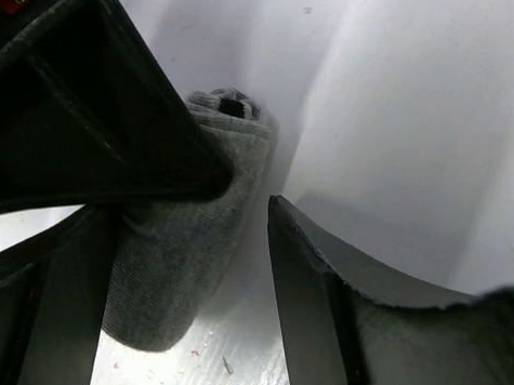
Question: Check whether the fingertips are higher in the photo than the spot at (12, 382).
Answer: Yes.

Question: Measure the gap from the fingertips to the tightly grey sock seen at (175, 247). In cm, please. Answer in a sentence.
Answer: I'd put it at 1.7 cm.

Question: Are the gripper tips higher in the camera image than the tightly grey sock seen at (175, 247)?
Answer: Yes.

